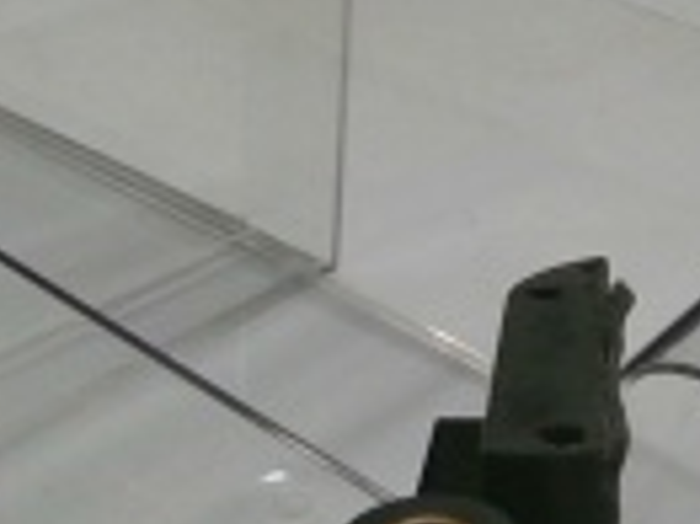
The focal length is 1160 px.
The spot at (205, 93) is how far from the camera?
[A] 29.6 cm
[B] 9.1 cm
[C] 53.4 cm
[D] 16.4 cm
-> [A] 29.6 cm
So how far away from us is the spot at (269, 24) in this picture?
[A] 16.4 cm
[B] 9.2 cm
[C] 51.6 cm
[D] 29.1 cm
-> [D] 29.1 cm
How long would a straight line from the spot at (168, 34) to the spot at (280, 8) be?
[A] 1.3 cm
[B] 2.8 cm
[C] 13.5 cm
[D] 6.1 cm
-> [B] 2.8 cm
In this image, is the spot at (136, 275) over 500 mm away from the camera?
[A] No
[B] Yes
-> [A] No
